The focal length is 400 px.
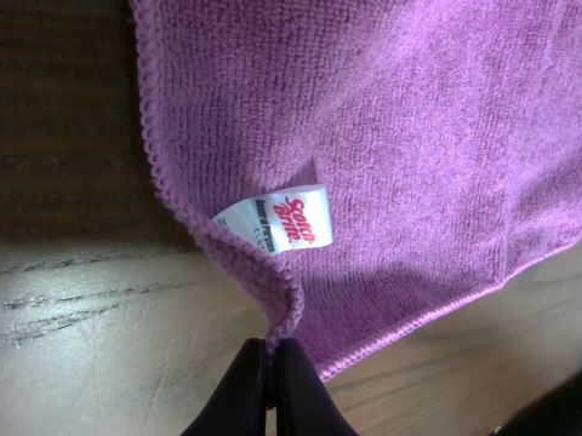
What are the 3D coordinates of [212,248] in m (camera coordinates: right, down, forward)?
(-0.019, 0.007, 0.094)

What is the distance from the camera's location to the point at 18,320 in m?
0.09

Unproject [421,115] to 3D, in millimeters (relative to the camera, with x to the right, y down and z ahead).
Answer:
(40, -32, 125)

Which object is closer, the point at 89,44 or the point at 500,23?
the point at 89,44

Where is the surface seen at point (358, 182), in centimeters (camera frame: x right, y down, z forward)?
(2.0, -1.1, 12.2)

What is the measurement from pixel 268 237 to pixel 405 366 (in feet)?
0.41

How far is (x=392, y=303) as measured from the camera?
14.4cm

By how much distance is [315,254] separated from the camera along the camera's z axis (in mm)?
125

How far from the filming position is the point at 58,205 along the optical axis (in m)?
0.08

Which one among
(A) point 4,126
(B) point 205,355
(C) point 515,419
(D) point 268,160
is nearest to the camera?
(A) point 4,126

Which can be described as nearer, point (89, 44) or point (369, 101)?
point (89, 44)

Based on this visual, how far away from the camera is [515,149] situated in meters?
0.16

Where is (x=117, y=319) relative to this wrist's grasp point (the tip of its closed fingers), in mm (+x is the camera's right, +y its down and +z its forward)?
(-40, -7, 7)

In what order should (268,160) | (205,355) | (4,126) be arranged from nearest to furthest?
(4,126)
(268,160)
(205,355)

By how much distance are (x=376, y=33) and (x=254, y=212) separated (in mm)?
56

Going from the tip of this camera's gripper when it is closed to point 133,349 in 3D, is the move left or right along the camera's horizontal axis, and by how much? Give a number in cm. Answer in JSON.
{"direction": "left", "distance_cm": 3.9}

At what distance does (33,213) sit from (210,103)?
0.05 metres

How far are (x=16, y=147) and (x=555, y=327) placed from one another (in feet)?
1.09

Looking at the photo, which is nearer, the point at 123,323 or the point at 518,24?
the point at 123,323

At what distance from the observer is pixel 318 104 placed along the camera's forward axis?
0.10 m

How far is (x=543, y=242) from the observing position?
0.643 ft

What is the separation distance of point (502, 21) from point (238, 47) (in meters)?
0.09

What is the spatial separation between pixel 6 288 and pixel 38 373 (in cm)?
2.7

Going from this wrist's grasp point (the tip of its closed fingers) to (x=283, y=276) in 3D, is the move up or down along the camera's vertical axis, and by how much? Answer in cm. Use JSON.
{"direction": "up", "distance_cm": 1.9}

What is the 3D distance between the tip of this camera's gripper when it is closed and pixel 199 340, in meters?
0.04

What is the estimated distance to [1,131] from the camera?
0.07m

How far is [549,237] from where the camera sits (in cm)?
19.8
